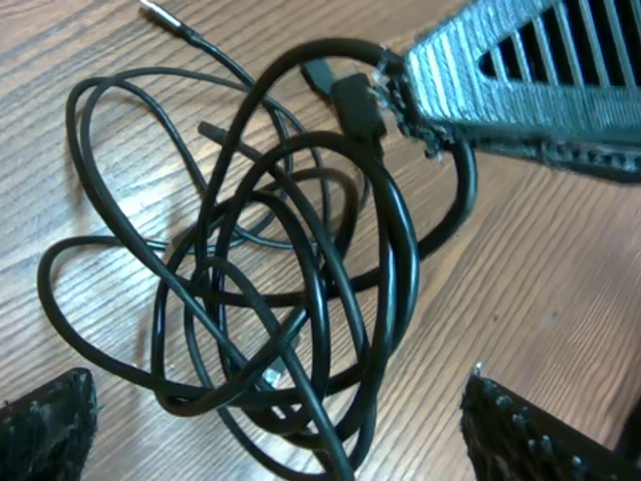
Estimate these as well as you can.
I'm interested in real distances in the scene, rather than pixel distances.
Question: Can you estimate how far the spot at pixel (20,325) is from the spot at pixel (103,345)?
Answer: 4.1 cm

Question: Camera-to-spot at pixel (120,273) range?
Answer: 23.1 cm

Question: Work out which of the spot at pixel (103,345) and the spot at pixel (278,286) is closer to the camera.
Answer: The spot at pixel (103,345)

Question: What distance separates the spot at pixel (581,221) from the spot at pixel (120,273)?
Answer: 39.2 cm

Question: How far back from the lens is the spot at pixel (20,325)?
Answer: 20.4 cm

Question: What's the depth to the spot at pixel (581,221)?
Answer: 41.1 cm

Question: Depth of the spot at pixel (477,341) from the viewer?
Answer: 32.5 cm

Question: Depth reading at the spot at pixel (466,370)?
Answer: 31.5 cm

